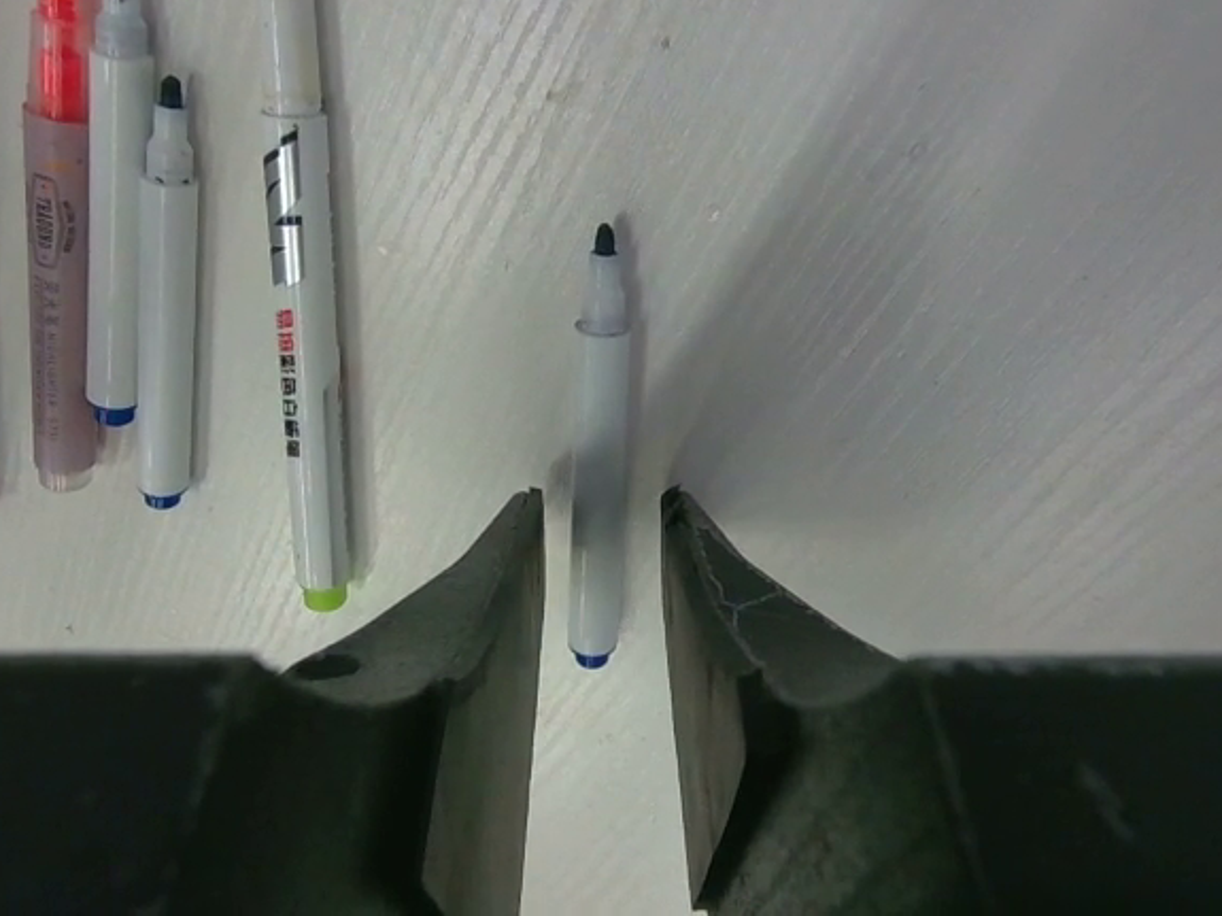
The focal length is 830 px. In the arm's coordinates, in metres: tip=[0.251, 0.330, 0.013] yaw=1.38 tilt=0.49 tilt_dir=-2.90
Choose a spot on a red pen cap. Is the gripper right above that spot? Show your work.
Red pen cap: at (58, 28)
Spot straight below the gripper: (607, 494)
Offset right in the picture ≈ -0.086 m
Offset up in the picture ≈ 0.078 m
Picture right, in the arm's axes = (cos(yaw), sin(yaw)) = (cos(1.38), sin(1.38)) = (0.190, 0.982)
Picture up, in the arm's axes = (-sin(yaw), cos(yaw)) = (-0.982, 0.190)
Move = offset right × picture right + offset up × picture up = -0.086 × (0.190, 0.982) + 0.078 × (-0.982, 0.190) = (-0.093, -0.070) m
New position = tip + move = (0.251, 0.330) + (-0.093, -0.070) = (0.158, 0.260) m
Length of the move = √((-0.093)² + (-0.070)²) = 0.116 m
Lined up (within 0.02 m)? 0.116 ≥ 0.02, so no
